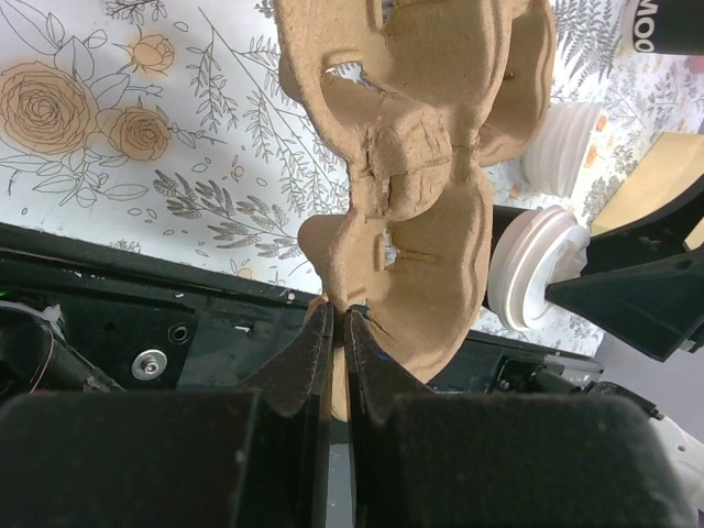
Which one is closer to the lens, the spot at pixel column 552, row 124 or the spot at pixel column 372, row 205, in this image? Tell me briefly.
The spot at pixel column 372, row 205, it seems.
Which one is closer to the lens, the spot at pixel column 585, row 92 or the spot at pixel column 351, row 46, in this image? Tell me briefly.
The spot at pixel column 351, row 46, it seems.
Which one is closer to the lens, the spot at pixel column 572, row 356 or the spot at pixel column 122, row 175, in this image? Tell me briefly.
The spot at pixel column 122, row 175, it seems.
